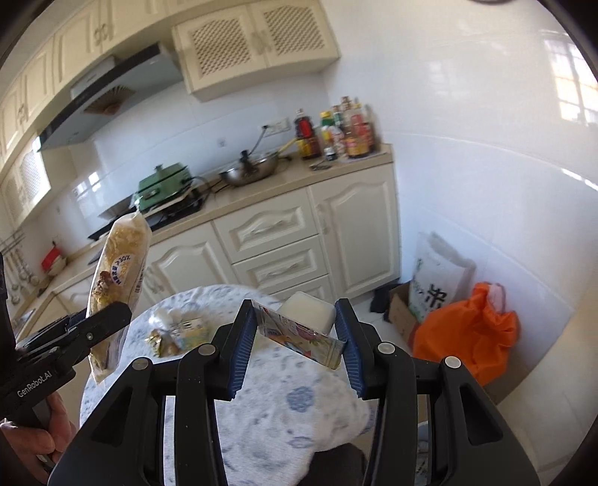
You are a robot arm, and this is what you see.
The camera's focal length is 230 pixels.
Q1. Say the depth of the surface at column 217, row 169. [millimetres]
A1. 1295 millimetres.

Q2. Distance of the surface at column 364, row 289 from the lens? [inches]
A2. 47.9 inches.

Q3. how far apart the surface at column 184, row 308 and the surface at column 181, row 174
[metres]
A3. 0.724 metres.

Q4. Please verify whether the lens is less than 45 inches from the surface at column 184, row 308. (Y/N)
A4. Y.

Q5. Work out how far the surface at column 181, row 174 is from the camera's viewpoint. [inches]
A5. 38.0 inches.

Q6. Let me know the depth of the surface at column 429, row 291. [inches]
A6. 29.2 inches.

